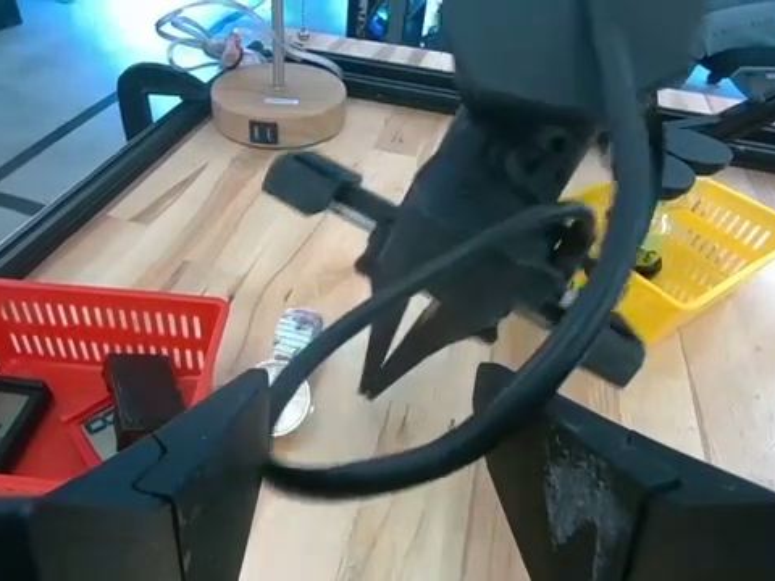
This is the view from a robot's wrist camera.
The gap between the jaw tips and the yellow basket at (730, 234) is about 40.1 centimeters.
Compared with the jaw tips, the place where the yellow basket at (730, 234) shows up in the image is higher.
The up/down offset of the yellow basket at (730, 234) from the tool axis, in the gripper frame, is 3.3 centimeters down.
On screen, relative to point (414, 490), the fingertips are higher.
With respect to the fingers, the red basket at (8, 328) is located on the left.
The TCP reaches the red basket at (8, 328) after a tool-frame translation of 19.3 centimeters left, 6.3 centimeters down and 17.4 centimeters forward.
